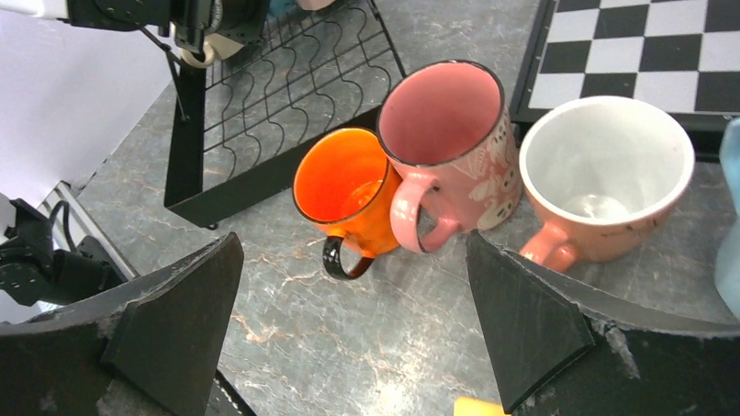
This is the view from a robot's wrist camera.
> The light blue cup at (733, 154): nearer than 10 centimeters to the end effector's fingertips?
no
